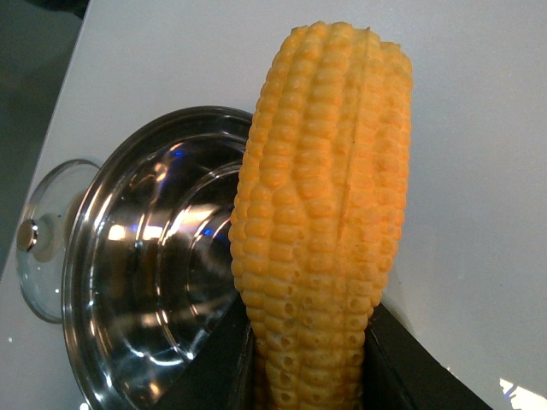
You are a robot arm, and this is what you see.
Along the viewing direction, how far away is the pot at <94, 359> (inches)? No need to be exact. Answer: 11
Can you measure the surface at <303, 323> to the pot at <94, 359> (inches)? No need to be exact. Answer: 11
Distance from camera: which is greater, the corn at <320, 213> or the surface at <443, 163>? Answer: surface at <443, 163>
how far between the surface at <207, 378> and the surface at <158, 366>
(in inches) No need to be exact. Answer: 11
